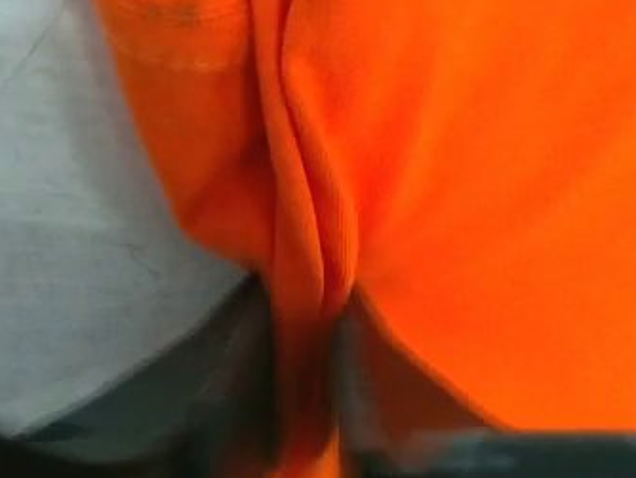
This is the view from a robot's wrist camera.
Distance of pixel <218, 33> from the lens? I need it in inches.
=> Approximately 4.4 inches.
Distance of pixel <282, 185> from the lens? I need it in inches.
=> Approximately 4.8 inches.
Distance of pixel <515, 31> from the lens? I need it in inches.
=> Approximately 5.6 inches.
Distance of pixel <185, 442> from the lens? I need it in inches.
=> Approximately 2.7 inches.
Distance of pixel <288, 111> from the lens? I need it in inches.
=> Approximately 4.8 inches.
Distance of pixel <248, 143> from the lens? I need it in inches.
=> Approximately 4.8 inches.
